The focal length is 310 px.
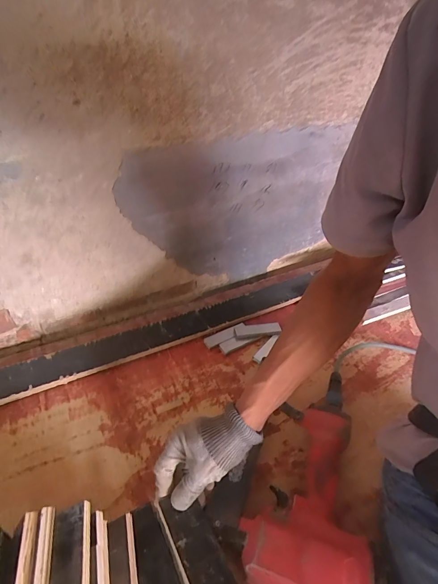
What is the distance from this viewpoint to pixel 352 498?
46.2 centimetres

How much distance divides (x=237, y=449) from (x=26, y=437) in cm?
35.7

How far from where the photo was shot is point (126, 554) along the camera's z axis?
14.85 inches

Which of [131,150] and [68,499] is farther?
[131,150]

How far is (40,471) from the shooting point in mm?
457

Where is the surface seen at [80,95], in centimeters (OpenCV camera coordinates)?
(-16.9, -24.0, 38.2)

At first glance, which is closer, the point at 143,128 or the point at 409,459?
the point at 409,459

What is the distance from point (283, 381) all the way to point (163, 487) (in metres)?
0.202

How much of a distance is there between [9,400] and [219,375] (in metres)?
0.370

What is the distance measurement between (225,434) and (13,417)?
386 mm

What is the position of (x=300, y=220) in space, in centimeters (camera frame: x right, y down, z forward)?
(23.2, -20.4, 89.1)

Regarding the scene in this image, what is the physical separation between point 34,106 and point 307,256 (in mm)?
820

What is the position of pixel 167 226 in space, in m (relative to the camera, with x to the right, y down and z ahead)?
(-0.110, -0.139, 0.666)

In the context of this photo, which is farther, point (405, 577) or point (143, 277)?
point (143, 277)

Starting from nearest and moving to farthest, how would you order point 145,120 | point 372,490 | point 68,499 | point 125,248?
1. point 68,499
2. point 372,490
3. point 145,120
4. point 125,248

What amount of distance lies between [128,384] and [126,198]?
1.139 ft

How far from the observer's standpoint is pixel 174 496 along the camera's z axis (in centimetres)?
39.1

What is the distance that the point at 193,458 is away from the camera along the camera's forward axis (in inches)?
14.65

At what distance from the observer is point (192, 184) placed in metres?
0.645

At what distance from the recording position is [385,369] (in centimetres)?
66.0

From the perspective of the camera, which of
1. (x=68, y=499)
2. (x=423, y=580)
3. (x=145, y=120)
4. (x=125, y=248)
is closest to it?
(x=423, y=580)

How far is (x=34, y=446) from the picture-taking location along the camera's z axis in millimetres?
489

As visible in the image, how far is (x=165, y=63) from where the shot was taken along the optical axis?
1.440 ft
